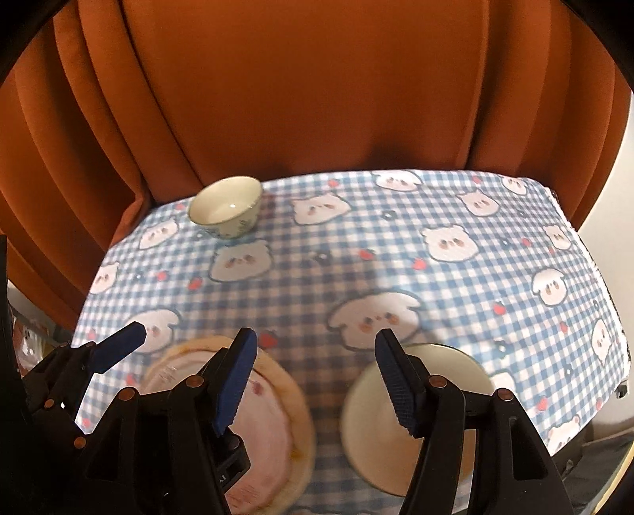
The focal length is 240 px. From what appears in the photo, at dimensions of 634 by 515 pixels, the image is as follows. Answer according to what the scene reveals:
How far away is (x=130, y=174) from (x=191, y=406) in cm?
50.8

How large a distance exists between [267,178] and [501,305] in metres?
0.492

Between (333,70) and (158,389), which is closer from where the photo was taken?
(158,389)

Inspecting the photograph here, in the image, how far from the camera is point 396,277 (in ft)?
1.056

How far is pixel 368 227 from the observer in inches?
15.14

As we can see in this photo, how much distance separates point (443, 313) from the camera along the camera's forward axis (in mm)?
282

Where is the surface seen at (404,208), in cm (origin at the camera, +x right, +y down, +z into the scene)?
(16.0, -11.2, 40.5)

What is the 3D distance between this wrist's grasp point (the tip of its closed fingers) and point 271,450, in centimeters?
13.4

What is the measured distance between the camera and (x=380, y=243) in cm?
36.1

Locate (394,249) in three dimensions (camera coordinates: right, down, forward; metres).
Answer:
(0.119, -0.033, 0.353)

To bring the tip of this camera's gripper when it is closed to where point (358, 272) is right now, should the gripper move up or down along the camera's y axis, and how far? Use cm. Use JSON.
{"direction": "up", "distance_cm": 3.5}

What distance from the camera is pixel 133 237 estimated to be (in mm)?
431

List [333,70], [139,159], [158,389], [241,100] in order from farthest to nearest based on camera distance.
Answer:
[139,159], [241,100], [333,70], [158,389]

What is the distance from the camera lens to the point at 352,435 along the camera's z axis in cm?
14.9

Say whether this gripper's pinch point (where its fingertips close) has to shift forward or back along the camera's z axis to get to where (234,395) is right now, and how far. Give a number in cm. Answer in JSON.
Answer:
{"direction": "back", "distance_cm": 4.6}

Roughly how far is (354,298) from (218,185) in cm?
29.6

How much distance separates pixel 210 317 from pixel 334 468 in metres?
0.243

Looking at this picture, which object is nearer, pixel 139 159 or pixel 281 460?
pixel 281 460

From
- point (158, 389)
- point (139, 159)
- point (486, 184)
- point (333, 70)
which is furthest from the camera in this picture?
point (486, 184)

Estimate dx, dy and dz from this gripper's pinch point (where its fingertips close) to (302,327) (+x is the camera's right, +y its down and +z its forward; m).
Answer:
(-0.017, 0.031, 0.162)

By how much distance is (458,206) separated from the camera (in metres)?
0.405

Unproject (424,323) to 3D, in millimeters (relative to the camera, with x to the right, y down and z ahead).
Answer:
(136, 64, 278)

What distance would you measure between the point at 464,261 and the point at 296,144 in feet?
1.198

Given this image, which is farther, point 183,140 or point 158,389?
point 183,140

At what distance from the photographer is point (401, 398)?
0.080 meters

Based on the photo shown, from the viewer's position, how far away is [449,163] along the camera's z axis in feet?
1.483

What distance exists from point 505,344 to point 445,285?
0.124m
